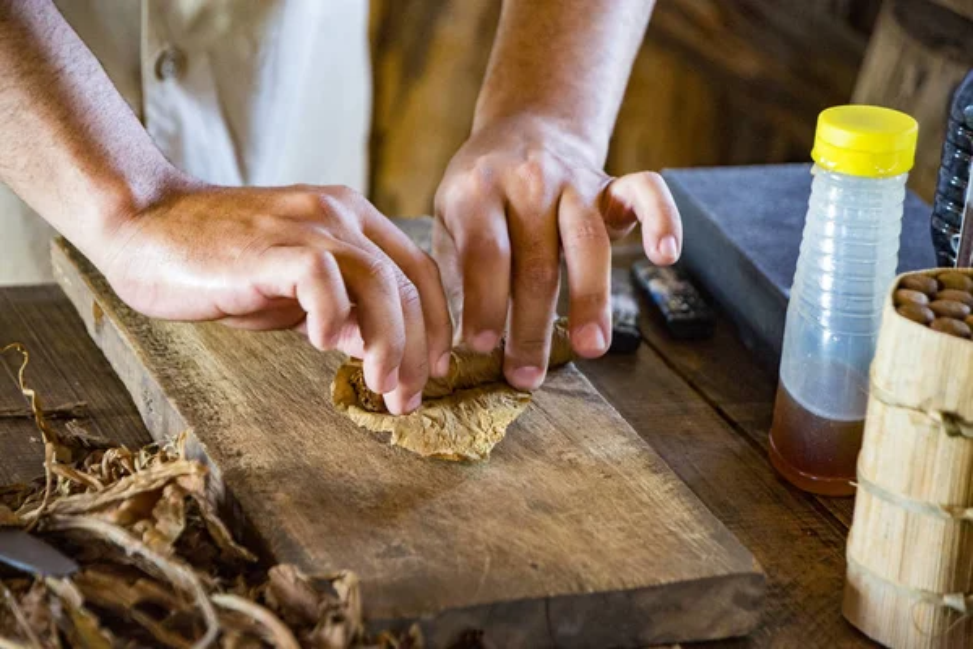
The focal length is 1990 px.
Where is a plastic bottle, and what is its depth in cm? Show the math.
Location: (839, 294)
Edge pixels: (806, 489), (871, 106)
Apparent span = √((871 - 806)² + (489 - 106)²) = 388 px
Actual span ≈ 18.9 cm
Distance = focal length · actual span / apparent span = 1990 · 18.9 / 388 = 96.9 cm
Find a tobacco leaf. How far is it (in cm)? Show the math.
Location: (448, 404)
Edge pixels: (352, 421), (571, 359)
Apparent span = √((571 - 352)² + (421 - 359)²) = 228 px
Actual span ≈ 11.3 cm
Distance = focal length · actual span / apparent span = 1990 · 11.3 / 228 = 98.6 cm
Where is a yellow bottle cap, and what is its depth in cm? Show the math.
Location: (865, 141)
Edge pixels: (814, 138), (915, 143)
Apparent span = √((915 - 814)² + (143 - 138)²) = 101 px
Actual span ≈ 4.7 cm
Distance = focal length · actual span / apparent span = 1990 · 4.7 / 101 = 92.6 cm
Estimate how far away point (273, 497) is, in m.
0.93
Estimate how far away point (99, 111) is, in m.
1.01
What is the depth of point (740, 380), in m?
1.14
